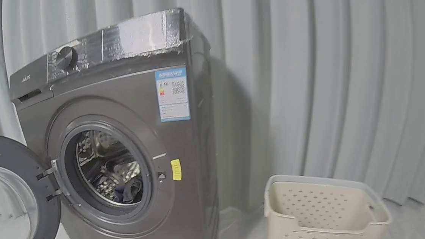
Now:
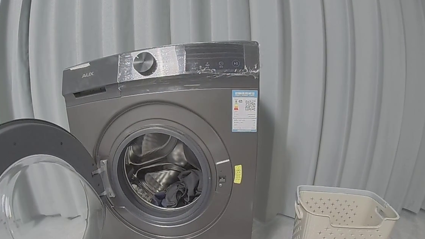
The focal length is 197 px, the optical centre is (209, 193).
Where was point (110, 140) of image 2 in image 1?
[54, 140]
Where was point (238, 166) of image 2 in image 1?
[175, 161]
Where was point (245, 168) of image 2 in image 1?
[183, 163]
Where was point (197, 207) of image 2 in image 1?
[143, 205]
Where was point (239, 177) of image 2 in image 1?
[178, 173]
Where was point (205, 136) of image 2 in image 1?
[136, 129]
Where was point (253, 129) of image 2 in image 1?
[186, 116]
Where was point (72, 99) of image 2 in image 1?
[19, 103]
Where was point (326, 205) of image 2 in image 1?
[307, 198]
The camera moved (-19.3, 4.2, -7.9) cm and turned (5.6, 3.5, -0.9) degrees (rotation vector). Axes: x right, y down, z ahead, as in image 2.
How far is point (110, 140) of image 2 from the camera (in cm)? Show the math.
In image 1: (54, 140)
Lens distortion: too large to triangulate
Depth: about 55.8 cm
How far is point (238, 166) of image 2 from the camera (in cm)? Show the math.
In image 1: (175, 161)
Lens distortion: small
With the camera's turn undone = (175, 161) rotated by (-5.6, -3.5, 0.9) degrees = (163, 180)
Shift in x = 163 - 238 = -75 px
Pixels from centre = 163 - 209 = -46 px
Depth = (focal length * move right - pixels from centre * move ahead) / shift = (197 * (-19.3) - (-46) * (-7.9)) / (-75) = (-3802.1 - 363.4) / (-75) = -4165.5 / (-75) = 55.5 cm
